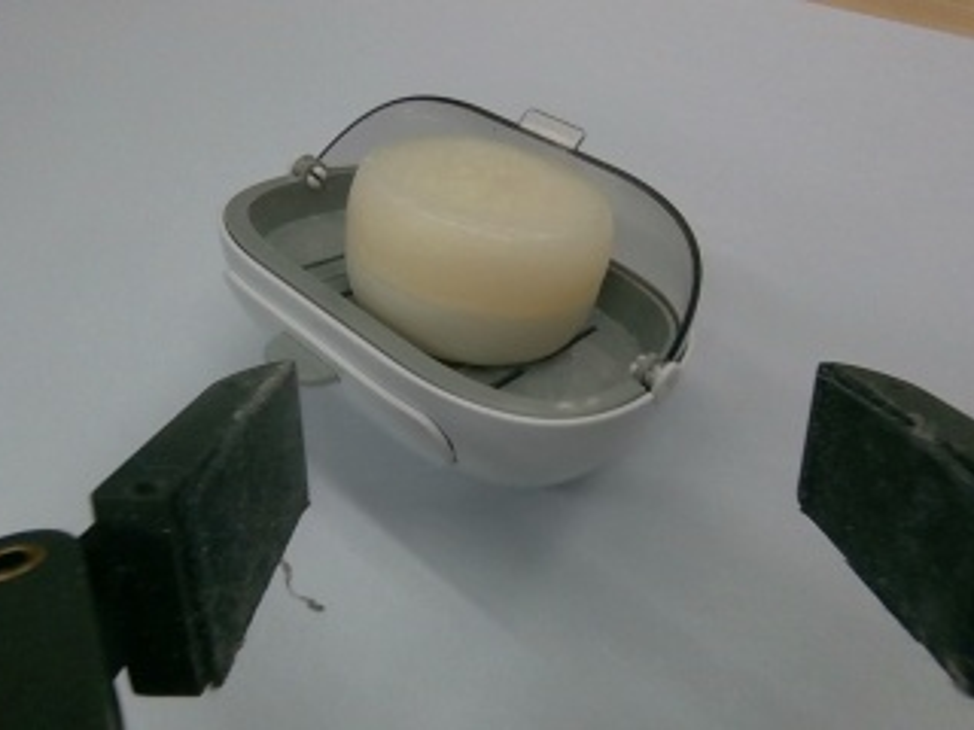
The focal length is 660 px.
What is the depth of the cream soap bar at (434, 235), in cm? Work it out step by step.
Real span: about 6.2 cm
Edges: (348, 204), (594, 294)
Apparent span = sqrt((594 - 348)^2 + (294 - 204)^2) = 262 px
Depth = focal length * real span / apparent span = 660 * 6.2 / 262 = 15.6 cm
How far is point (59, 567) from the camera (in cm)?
6.1
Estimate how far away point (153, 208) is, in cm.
27.7
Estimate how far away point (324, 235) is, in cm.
19.5
